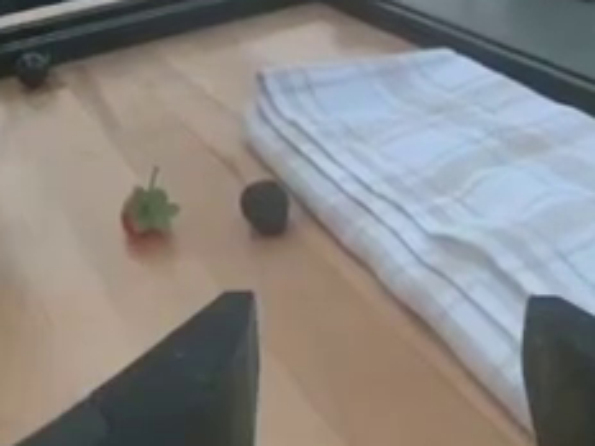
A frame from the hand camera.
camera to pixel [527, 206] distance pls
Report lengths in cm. approx. 36.6 cm
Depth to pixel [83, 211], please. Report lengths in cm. approx. 45.6 cm
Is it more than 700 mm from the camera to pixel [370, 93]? no
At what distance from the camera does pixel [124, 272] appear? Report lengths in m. approx. 0.397 m
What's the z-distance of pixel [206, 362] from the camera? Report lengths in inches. approx. 3.4 in
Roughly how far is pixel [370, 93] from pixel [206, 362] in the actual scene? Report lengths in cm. approx. 42.9 cm
